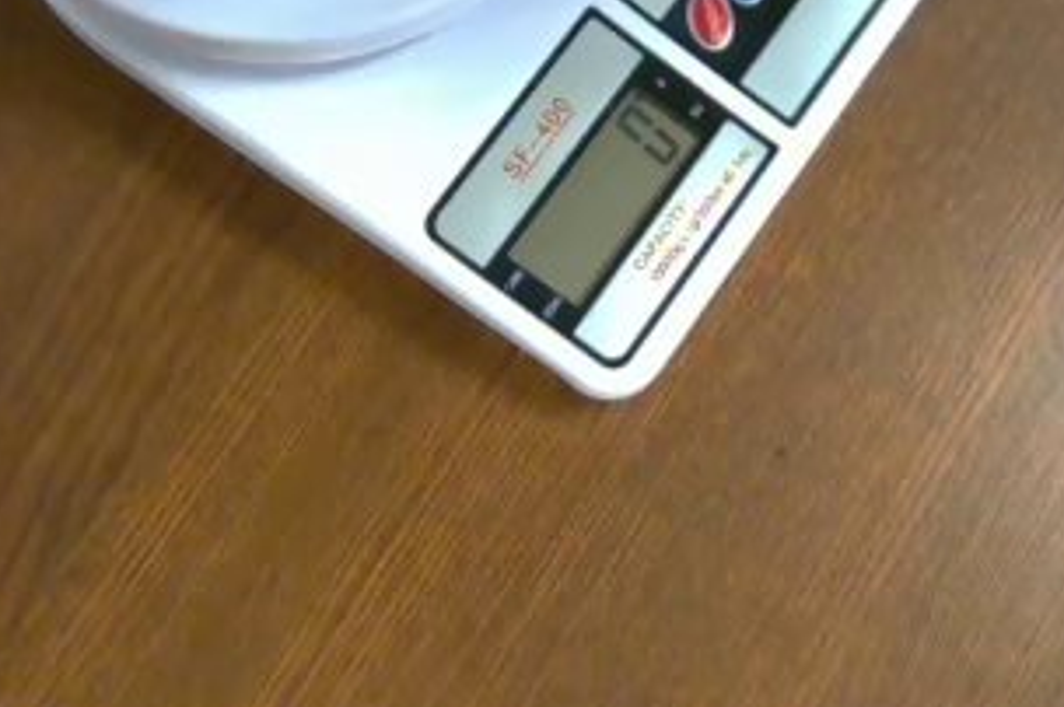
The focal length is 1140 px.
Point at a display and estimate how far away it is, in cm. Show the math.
Pixel: (628, 169)
Edge pixels: (544, 279), (668, 114)
Span in the image = √((668 - 544)² + (279 - 114)²) = 206 px
Real span ≈ 5.0 cm
Distance = focal length × real span / span in the image = 1140 × 5.0 / 206 = 27.7 cm
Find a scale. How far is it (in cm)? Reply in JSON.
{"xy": [533, 50], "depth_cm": 26.4}
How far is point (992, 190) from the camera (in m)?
0.29
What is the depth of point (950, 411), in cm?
28.0
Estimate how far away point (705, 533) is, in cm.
27.1
